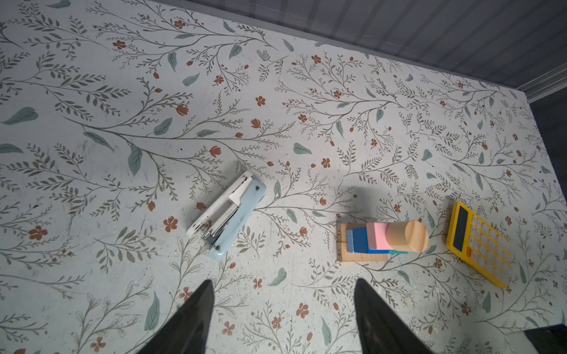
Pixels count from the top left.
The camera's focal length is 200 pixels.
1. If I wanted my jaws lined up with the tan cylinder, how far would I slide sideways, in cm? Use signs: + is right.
13.0
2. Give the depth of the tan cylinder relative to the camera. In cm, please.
20.7
